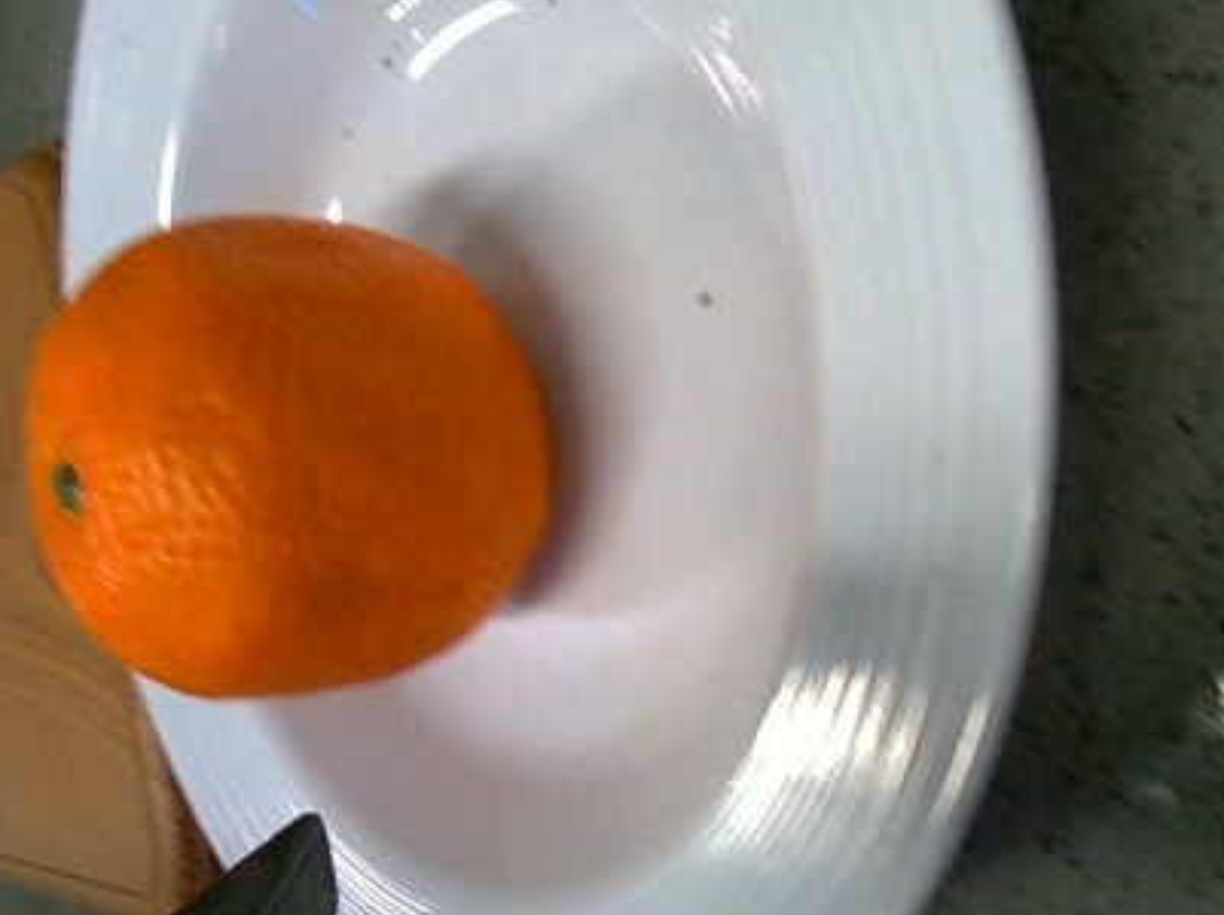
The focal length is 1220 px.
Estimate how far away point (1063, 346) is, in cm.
14.2
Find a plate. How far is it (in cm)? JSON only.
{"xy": [685, 80], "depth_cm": 16.6}
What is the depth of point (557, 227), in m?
0.188
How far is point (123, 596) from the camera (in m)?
0.160
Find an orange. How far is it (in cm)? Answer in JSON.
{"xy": [291, 452], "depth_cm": 15.3}
